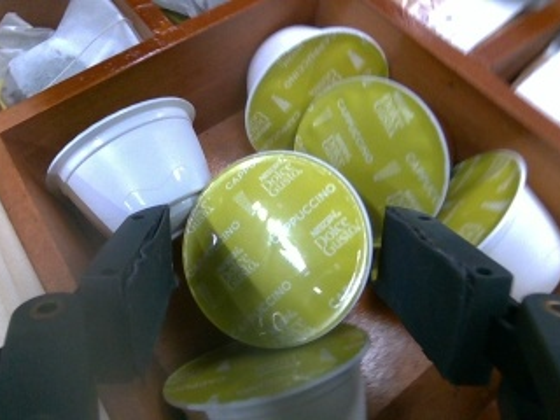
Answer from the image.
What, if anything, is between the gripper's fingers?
A capsule with a shiny green lid is between the two black fingers.
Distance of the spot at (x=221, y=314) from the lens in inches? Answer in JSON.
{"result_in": 4.0}
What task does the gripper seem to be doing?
Picking up a coffee capsule
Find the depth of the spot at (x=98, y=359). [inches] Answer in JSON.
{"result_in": 2.5}
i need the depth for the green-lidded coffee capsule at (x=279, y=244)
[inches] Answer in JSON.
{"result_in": 4.0}
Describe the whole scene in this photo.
Several white capsules, most showing shiny green lids printed with the word cappuccino, lie loosely in a compartment of a brown wooden box. Two black gripper fingers reach in from the bottom of the view, on either side of one capsule. Neighbouring compartments are partly visible, and one at the upper left holds white packets.
